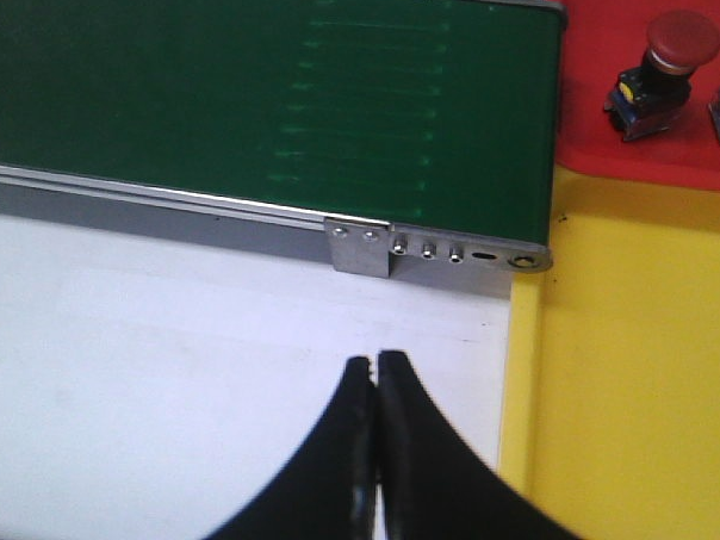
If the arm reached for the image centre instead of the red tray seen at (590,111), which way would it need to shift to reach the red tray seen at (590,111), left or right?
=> right
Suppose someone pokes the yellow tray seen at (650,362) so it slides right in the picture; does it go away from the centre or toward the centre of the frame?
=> away from the centre
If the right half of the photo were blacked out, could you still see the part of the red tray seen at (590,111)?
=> no
